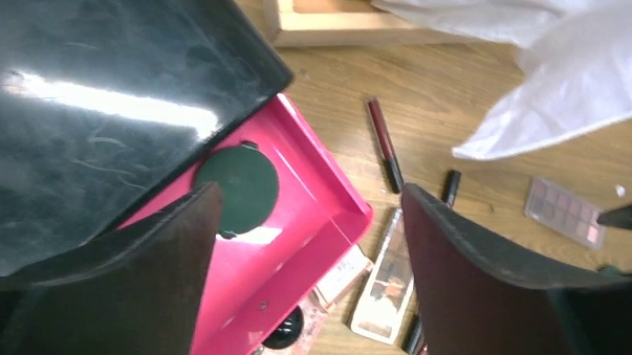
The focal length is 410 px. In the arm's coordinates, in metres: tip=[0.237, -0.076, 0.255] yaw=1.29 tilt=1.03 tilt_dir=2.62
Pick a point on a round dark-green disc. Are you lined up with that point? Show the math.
Round dark-green disc: pixel (237, 190)
Going straight down, the gripper lands at: (252, 191)
Offset right in the image ~ -0.009 m
Offset up in the image ~ 0.001 m
Image right, in the arm's axes = (cos(yaw), sin(yaw)) = (cos(1.29), sin(1.29)) = (0.277, 0.961)
Image up, in the arm's axes = (-sin(yaw), cos(yaw)) = (-0.961, 0.277)
Move = offset right * image right + offset up * image up = -0.009 * (0.277, 0.961) + 0.001 * (-0.961, 0.277) = (-0.003, -0.008) m
Target = tip + move = (0.237, -0.076) + (-0.003, -0.008) = (0.234, -0.084) m
Distance to move = sqrt((-0.003)**2 + (-0.008)**2) = 0.009 m
Lined up (within 0.02 m)? 0.009 < 0.02, so yes
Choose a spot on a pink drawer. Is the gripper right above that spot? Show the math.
Pink drawer: pixel (332, 195)
Going straight down, the gripper lands at: (252, 191)
Offset right in the image ~ 0.054 m
Offset up in the image ~ -0.003 m
Image right, in the arm's axes = (cos(yaw), sin(yaw)) = (cos(1.29), sin(1.29)) = (0.277, 0.961)
Image up, in the arm's axes = (-sin(yaw), cos(yaw)) = (-0.961, 0.277)
Move = offset right * image right + offset up * image up = 0.054 * (0.277, 0.961) + (-0.003) * (-0.961, 0.277) = (0.018, 0.051) m
Target = tip + move = (0.237, -0.076) + (0.018, 0.051) = (0.255, -0.025) m
Distance to move = sqrt(0.018**2 + 0.051**2) = 0.054 m
Lined up (within 0.02 m)? 0.054 >= 0.02, so no
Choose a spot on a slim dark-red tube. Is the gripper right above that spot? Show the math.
Slim dark-red tube: pixel (385, 142)
Going straight down, the gripper lands at: (252, 191)
Offset right in the image ~ 0.159 m
Offset up in the image ~ 0.047 m
Image right, in the arm's axes = (cos(yaw), sin(yaw)) = (cos(1.29), sin(1.29)) = (0.277, 0.961)
Image up, in the arm's axes = (-sin(yaw), cos(yaw)) = (-0.961, 0.277)
Move = offset right * image right + offset up * image up = 0.159 * (0.277, 0.961) + 0.047 * (-0.961, 0.277) = (-0.001, 0.166) m
Target = tip + move = (0.237, -0.076) + (-0.001, 0.166) = (0.236, 0.090) m
Distance to move = sqrt((-0.001)**2 + 0.166**2) = 0.166 m
Lined up (within 0.02 m)? 0.166 >= 0.02, so no
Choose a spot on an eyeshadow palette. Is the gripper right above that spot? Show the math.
Eyeshadow palette: pixel (389, 274)
Going straight down, the gripper lands at: (252, 191)
Offset right in the image ~ 0.165 m
Offset up in the image ~ -0.087 m
Image right, in the arm's axes = (cos(yaw), sin(yaw)) = (cos(1.29), sin(1.29)) = (0.277, 0.961)
Image up, in the arm's axes = (-sin(yaw), cos(yaw)) = (-0.961, 0.277)
Move = offset right * image right + offset up * image up = 0.165 * (0.277, 0.961) + (-0.087) * (-0.961, 0.277) = (0.129, 0.134) m
Target = tip + move = (0.237, -0.076) + (0.129, 0.134) = (0.366, 0.058) m
Distance to move = sqrt(0.129**2 + 0.134**2) = 0.186 m
Lined up (within 0.02 m)? 0.186 >= 0.02, so no
